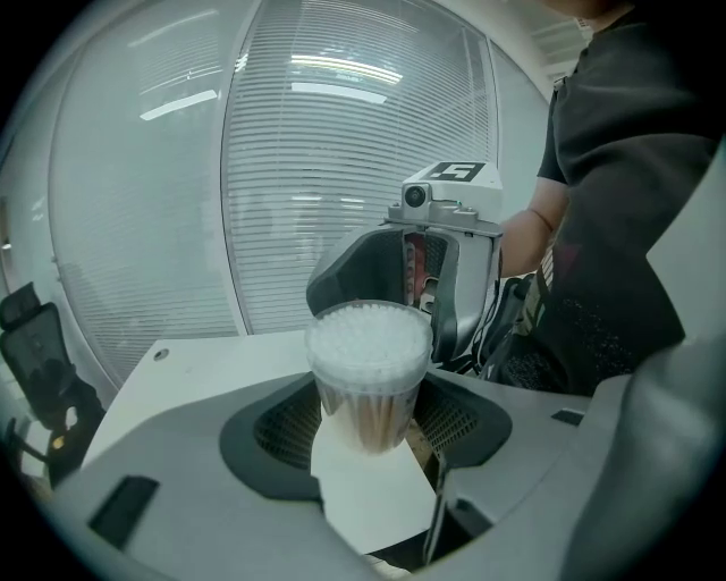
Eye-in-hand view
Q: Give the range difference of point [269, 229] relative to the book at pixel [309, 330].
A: I can't tell, because I don't see any book.
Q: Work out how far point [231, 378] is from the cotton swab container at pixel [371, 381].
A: ~51.1 cm
